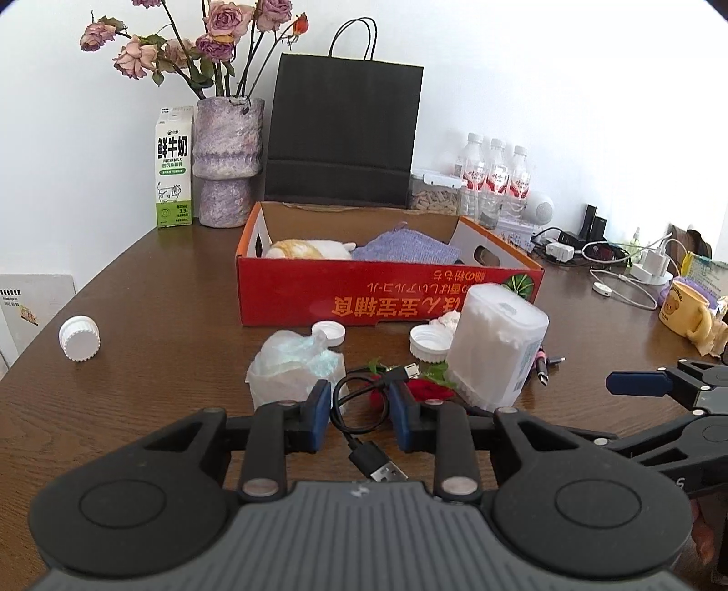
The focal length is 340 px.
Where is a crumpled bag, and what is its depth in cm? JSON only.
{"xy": [291, 368], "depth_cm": 18.6}
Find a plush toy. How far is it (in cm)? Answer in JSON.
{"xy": [310, 249], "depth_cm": 35.1}
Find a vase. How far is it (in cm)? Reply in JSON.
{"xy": [228, 159], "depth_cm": 51.0}
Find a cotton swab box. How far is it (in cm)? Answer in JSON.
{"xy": [496, 346], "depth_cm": 21.9}
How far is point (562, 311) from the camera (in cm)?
42.7
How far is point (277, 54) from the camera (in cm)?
52.1
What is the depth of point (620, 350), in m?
0.348
